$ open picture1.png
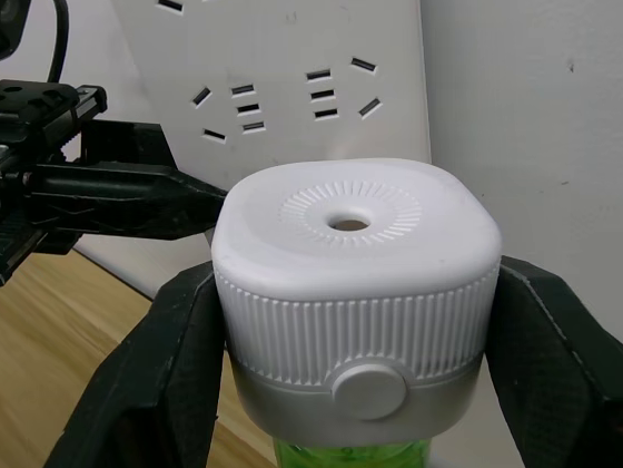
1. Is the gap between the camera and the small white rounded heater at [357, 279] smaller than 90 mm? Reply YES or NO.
YES
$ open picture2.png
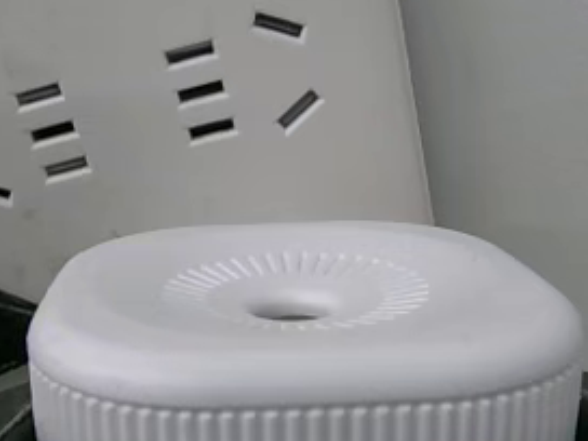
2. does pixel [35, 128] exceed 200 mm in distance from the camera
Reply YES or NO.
NO
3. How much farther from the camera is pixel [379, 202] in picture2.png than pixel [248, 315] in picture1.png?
69 mm
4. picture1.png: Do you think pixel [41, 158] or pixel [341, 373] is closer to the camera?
Pixel [341, 373]
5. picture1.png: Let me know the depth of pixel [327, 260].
72 mm
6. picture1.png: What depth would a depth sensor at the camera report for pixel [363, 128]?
135 mm
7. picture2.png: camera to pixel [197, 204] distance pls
137 mm
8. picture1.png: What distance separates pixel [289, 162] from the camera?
141 mm
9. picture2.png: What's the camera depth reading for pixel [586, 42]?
166 mm
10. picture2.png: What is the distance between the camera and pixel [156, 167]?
134 mm
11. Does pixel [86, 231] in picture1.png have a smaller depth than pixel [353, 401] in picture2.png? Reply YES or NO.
NO
